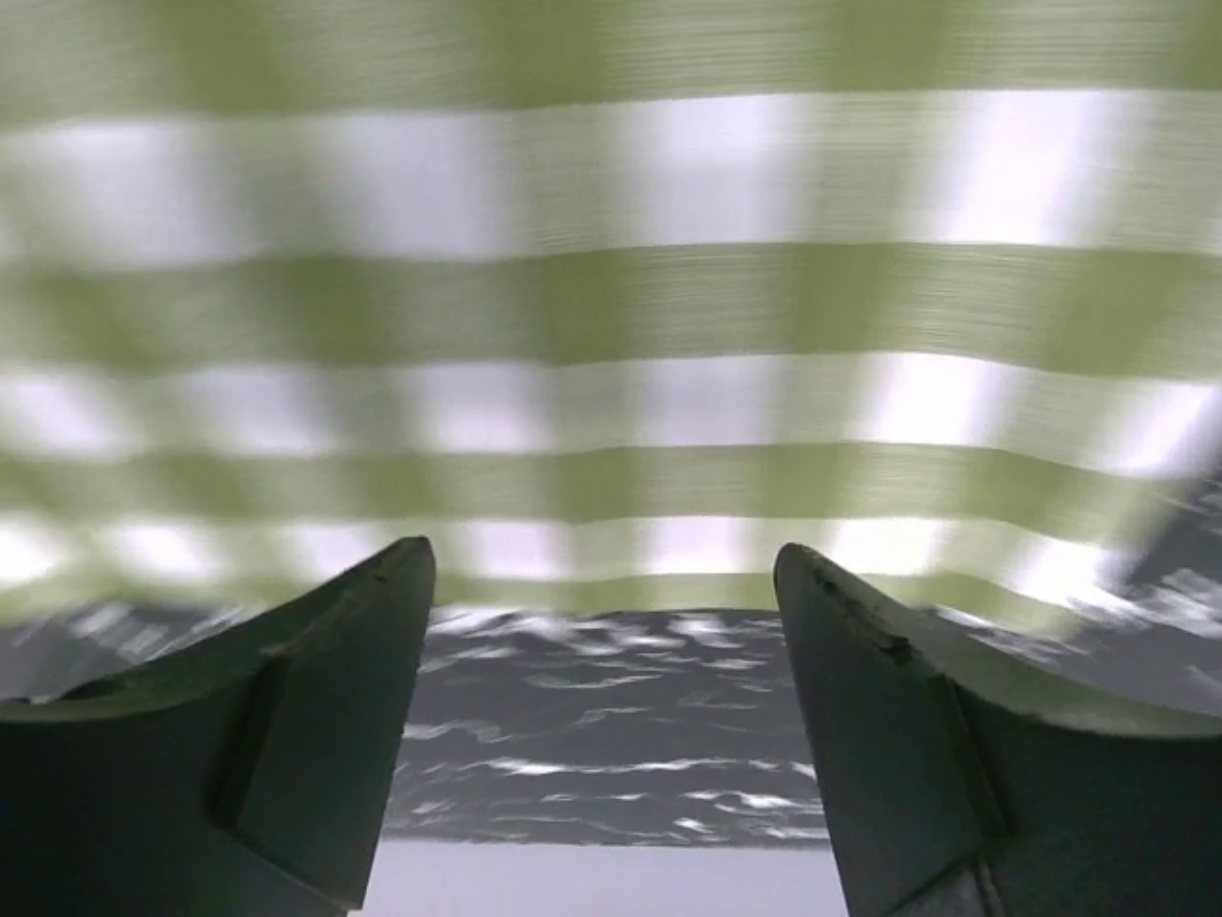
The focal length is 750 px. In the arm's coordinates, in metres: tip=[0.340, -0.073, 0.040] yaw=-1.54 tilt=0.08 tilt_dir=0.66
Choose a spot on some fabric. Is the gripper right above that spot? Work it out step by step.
Fabric: pixel (617, 297)
Spot straight below the gripper: (612, 455)
Error right in the picture ≈ 0.000 m
Error up in the picture ≈ 0.043 m
Picture right, in the arm's axes = (cos(yaw), sin(yaw)) = (cos(-1.54), sin(-1.54)) = (0.031, -1.000)
Picture up, in the arm's axes = (-sin(yaw), cos(yaw)) = (1.000, 0.031)
Move = error right · picture right + error up · picture up = 0.000 · (0.031, -1.000) + 0.043 · (1.000, 0.031) = (0.043, 0.001) m
Target = tip + move = (0.340, -0.073) + (0.043, 0.001) = (0.383, -0.072) m
Length of the move = √(0.043² + 0.001²) = 0.043 m
Lined up (within 0.02 m)? 0.043 ≥ 0.02, so no
